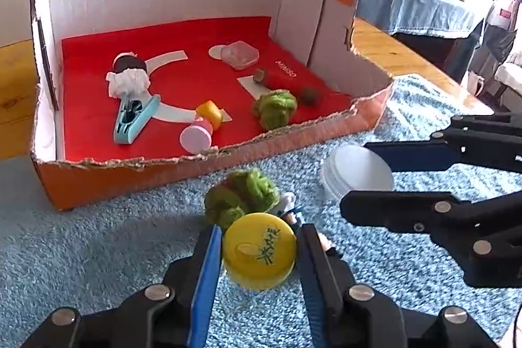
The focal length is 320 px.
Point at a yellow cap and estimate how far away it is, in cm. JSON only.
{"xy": [259, 245], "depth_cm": 11.8}
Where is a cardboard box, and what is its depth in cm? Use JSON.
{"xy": [308, 3], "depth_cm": 33.8}
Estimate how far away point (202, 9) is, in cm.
34.5
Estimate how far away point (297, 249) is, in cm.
11.6
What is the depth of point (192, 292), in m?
0.079
